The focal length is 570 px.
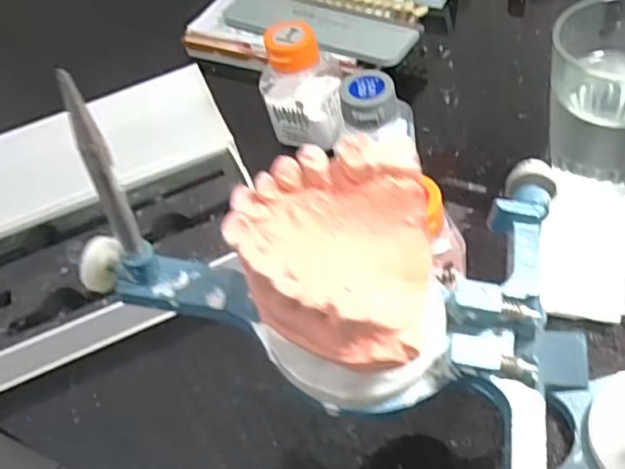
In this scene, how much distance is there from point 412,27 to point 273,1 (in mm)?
116

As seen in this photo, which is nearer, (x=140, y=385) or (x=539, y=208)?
(x=539, y=208)

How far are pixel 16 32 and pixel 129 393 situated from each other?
40.12 inches

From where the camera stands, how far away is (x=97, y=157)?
14.4 cm

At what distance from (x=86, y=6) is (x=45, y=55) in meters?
0.118

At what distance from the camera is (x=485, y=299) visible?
0.573 ft

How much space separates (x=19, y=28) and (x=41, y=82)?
0.103m

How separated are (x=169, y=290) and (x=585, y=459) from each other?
0.176 meters

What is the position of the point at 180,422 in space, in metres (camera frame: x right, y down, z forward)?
(-0.062, 0.091, 0.287)

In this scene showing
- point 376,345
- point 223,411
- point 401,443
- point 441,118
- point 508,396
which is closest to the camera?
point 376,345

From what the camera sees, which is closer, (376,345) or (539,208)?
(376,345)

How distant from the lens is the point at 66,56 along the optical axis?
3.951ft

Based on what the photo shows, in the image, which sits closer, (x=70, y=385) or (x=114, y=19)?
(x=70, y=385)

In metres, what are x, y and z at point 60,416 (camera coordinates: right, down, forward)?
(-0.122, 0.091, 0.306)

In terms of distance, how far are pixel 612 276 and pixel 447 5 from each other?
0.942 feet

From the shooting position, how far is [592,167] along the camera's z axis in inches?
11.11

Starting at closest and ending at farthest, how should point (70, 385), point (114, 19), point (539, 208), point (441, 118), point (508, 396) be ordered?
point (508, 396)
point (539, 208)
point (70, 385)
point (441, 118)
point (114, 19)

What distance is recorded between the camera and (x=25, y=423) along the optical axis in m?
0.312

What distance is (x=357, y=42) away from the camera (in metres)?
0.410

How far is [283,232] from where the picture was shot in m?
0.157

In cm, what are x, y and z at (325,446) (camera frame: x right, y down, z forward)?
(0.7, 9.8, 26.2)

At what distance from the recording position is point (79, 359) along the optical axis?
1.071 feet

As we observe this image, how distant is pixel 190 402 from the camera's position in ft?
0.956
